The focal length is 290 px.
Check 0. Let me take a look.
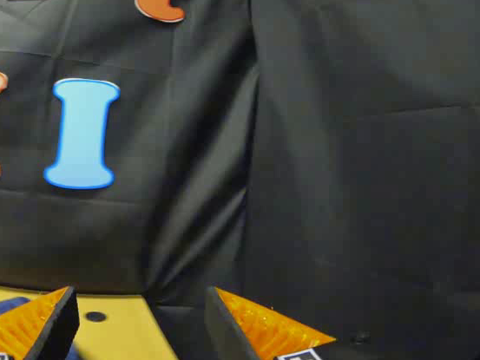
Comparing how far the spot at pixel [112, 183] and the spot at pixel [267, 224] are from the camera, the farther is the spot at pixel [267, 224].
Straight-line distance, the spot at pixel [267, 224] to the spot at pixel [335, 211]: 20.8 centimetres.
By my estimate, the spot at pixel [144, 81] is 68.1 centimetres from the camera.
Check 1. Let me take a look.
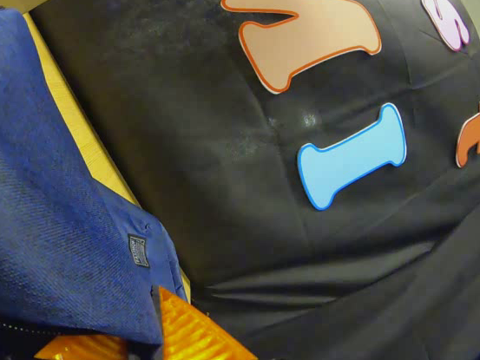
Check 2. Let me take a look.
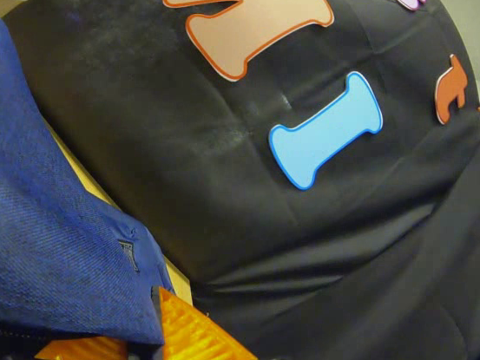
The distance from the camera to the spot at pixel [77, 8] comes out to 34.9 centimetres.
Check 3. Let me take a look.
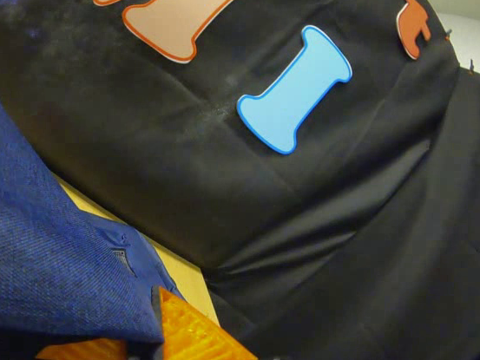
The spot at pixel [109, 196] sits 50.4 centimetres from the camera.
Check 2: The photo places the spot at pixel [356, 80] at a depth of 55.6 centimetres.
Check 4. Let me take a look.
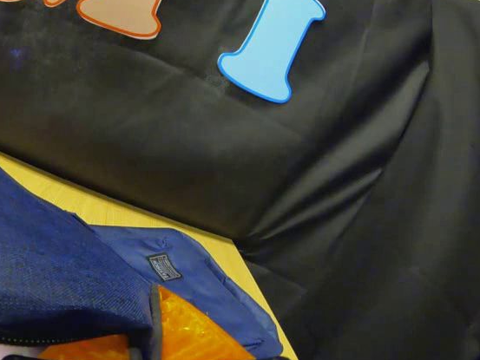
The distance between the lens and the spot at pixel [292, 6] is 47.7 centimetres.
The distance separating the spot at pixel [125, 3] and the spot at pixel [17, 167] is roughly 40.4 centimetres.
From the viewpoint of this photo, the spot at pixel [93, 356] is 6.9 centimetres away.
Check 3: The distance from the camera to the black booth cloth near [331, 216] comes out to 71.4 centimetres.
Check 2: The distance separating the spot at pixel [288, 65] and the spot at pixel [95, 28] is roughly 37.0 centimetres.
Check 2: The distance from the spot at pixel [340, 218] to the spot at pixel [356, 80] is 37.0 centimetres.
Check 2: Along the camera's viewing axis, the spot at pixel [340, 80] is 54.8 centimetres out.
